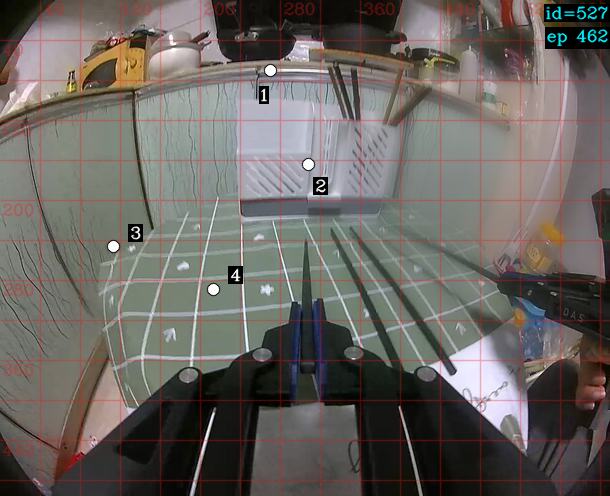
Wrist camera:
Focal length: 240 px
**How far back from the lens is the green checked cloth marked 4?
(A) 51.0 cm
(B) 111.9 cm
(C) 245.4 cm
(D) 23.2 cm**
D

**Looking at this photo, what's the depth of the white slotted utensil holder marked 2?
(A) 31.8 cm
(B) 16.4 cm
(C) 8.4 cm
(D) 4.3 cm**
A

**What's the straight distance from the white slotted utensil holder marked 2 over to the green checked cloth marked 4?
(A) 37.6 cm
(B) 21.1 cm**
B

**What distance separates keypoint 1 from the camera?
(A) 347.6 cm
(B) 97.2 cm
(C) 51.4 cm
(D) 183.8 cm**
C

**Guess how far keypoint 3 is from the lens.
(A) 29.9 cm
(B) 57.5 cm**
B

